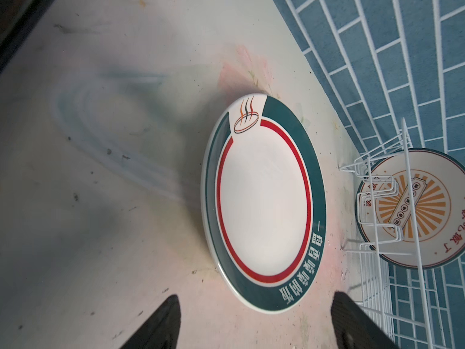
(1) Straight-line distance, gripper fingertips to the round plate @ (262, 184) in millimeters? A rough figure will do. Return JSON.
Solution: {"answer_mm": 134}
